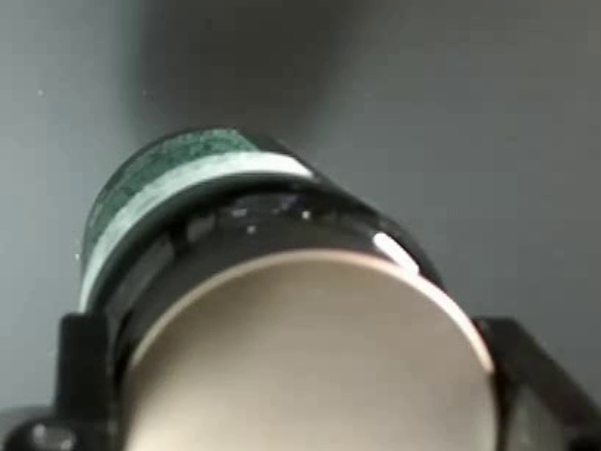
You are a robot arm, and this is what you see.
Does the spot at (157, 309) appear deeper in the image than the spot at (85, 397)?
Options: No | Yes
Yes
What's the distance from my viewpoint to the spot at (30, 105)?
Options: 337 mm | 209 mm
337 mm
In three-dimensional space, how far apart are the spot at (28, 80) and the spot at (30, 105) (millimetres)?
8 mm.
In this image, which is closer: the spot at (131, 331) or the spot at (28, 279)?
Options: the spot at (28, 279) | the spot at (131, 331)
the spot at (131, 331)
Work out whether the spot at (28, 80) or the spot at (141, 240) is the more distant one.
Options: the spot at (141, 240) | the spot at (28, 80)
the spot at (28, 80)
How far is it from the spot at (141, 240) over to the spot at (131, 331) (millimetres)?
27 mm.
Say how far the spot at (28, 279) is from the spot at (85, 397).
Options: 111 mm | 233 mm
233 mm
